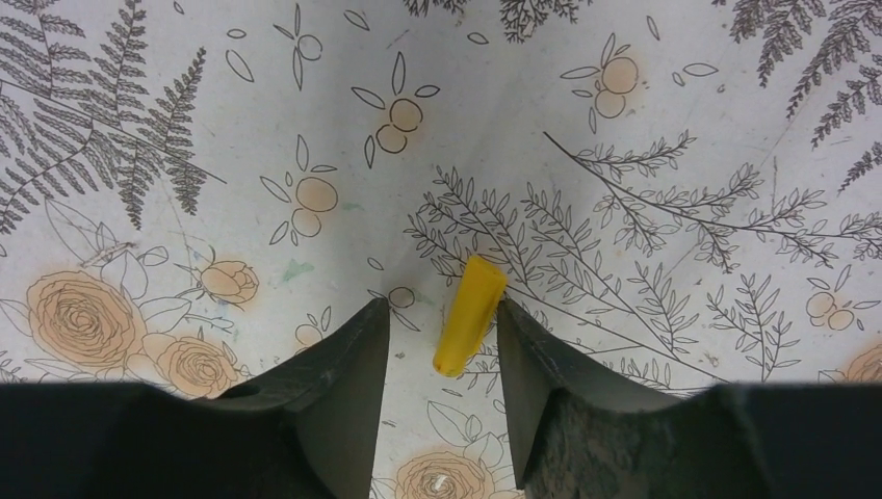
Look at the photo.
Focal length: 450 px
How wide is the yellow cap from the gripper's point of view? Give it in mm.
13mm
